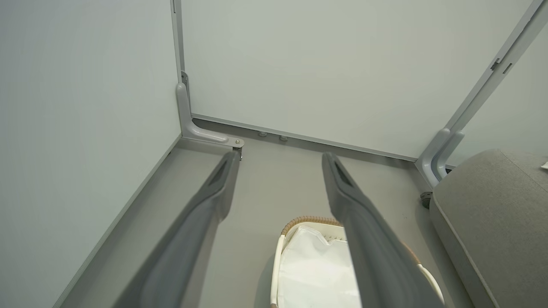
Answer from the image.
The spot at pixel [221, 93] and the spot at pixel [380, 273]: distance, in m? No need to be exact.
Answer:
I'd say 0.75 m.
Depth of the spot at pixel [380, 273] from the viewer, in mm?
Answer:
Somewhere near 55 mm.
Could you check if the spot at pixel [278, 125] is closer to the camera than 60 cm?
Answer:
No.
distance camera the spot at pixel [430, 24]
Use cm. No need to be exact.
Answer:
Maybe 57 cm.
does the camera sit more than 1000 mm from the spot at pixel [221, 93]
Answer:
No.
